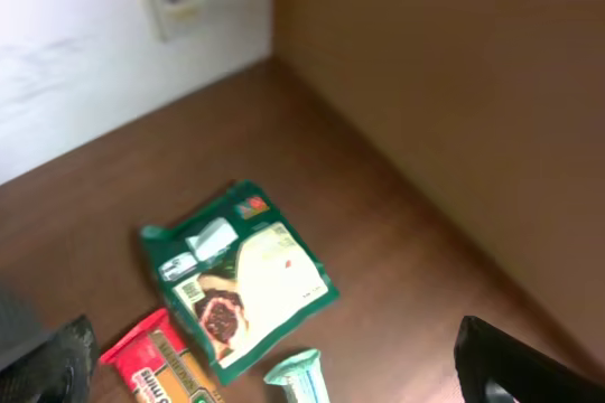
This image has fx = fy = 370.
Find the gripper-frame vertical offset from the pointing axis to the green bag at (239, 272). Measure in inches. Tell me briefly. It's 8.7 in down in the gripper's frame.
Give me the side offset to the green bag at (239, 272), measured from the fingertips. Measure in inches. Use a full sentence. Measured sideways from the fingers, the position of the green bag at (239, 272) is 2.1 in left.
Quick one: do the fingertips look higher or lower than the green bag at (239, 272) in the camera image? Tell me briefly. In the camera image, the fingertips appear lower than the green bag at (239, 272).
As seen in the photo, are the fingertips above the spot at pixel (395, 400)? Yes.
